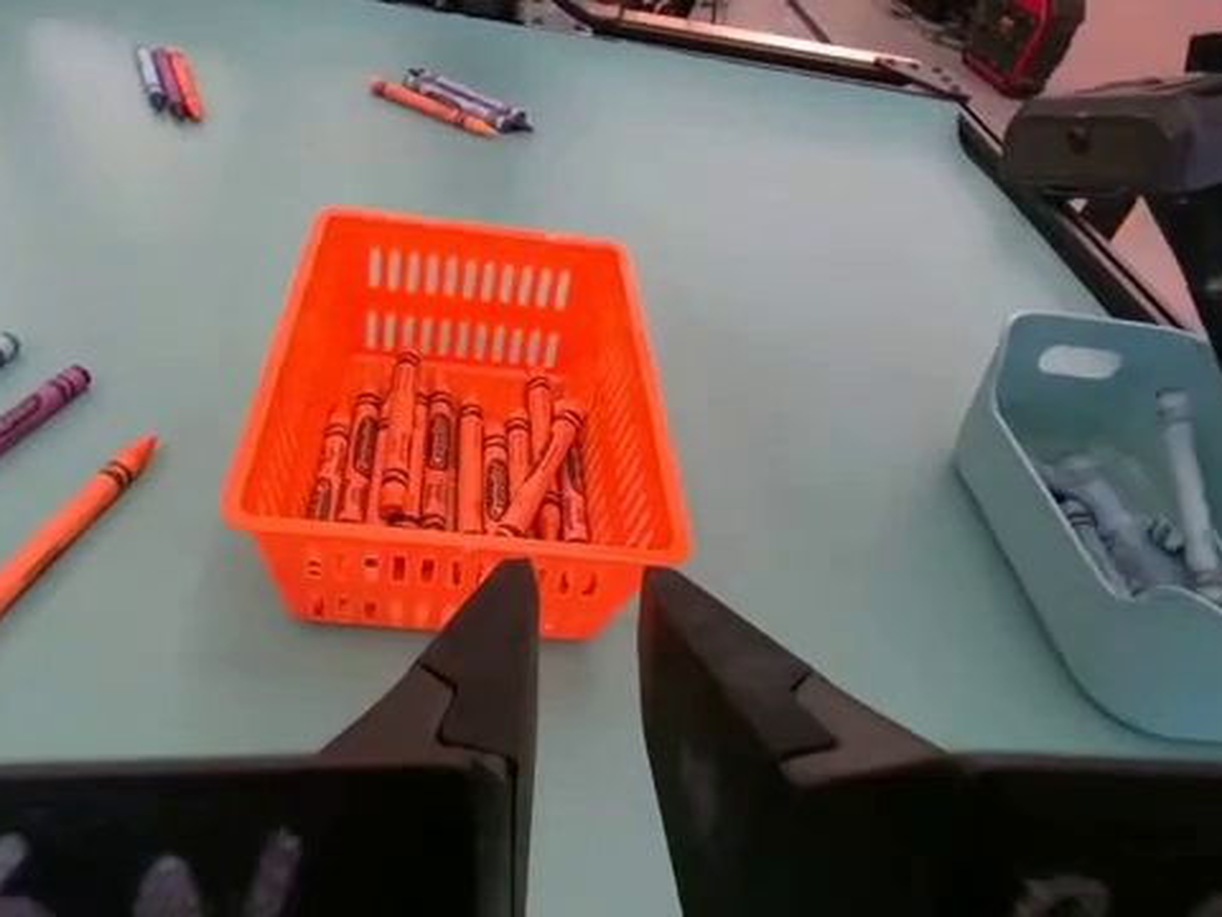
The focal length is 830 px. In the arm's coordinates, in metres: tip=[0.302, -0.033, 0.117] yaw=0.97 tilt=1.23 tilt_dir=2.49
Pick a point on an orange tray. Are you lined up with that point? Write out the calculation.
Orange tray: pixel (507, 301)
Going straight down, the gripper lands: below the image
Error right in the image ≈ -0.005 m
Error up in the image ≈ 0.205 m
Image right, in the arm's axes = (cos(yaw), sin(yaw)) = (cos(0.97), sin(0.97)) = (0.565, 0.825)
Image up, in the arm's axes = (-sin(yaw), cos(yaw)) = (-0.825, 0.565)
Move = error right × image right + error up × image up = -0.005 × (0.565, 0.825) + 0.205 × (-0.825, 0.565) = (-0.172, 0.112) m
New position = tip + move = (0.302, -0.033) + (-0.172, 0.112) = (0.130, 0.079) m
Distance to move = √((-0.172)² + 0.112²) = 0.205 m
Lined up (within 0.02 m)? 0.205 ≥ 0.02, so no
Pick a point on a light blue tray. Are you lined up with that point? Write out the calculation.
Light blue tray: pixel (1197, 676)
Going straight down, the gripper lands: below the image
Error right in the image ≈ 0.189 m
Error up in the image ≈ 0.063 m
Image right, in the arm's axes = (cos(yaw), sin(yaw)) = (cos(0.97), sin(0.97)) = (0.565, 0.825)
Image up, in the arm's axes = (-sin(yaw), cos(yaw)) = (-0.825, 0.565)
Move = error right × image right + error up × image up = 0.189 × (0.565, 0.825) + 0.063 × (-0.825, 0.565) = (0.055, 0.192) m
New position = tip + move = (0.302, -0.033) + (0.055, 0.192) = (0.357, 0.159) m
Distance to move = √(0.055² + 0.192²) = 0.200 m
Lined up (within 0.02 m)? 0.200 ≥ 0.02, so no
